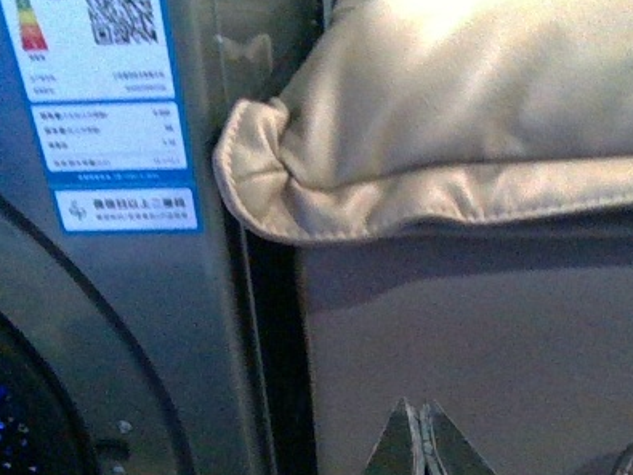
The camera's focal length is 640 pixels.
The spot at 303,392 or the plain grey cabinet located at 603,344, which one's closer?
Answer: The plain grey cabinet located at 603,344.
The plain grey cabinet located at 603,344 is how far from the spot at 451,117? No need to be exact.
Answer: Approximately 155 mm.
Give me the direct distance from the spot at 303,392 to the spot at 396,18. No need to be exact.
Answer: Approximately 236 mm.
which one closer to camera, the spot at 80,408 or the spot at 289,162?
Answer: The spot at 289,162.
Work out how far the spot at 289,162 is from the spot at 380,357. No need to be exact.
Answer: Approximately 130 mm.
How much distance separates the camera from the spot at 396,18? No need to be exact.
Answer: Approximately 308 mm.
Checking: how far is the spot at 451,117 from my camera right now? No need to be exact.
Answer: Approximately 284 mm.
